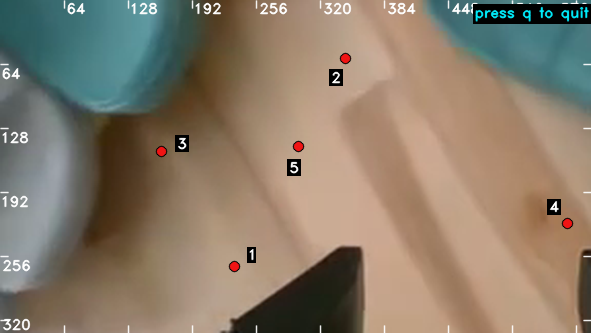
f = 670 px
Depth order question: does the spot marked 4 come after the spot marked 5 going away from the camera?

no

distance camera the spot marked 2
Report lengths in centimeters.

36.1 centimetres

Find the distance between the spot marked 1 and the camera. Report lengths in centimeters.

39.5 centimetres

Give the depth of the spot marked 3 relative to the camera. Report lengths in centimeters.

41.2 centimetres

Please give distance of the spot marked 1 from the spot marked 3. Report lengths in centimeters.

8.1 centimetres

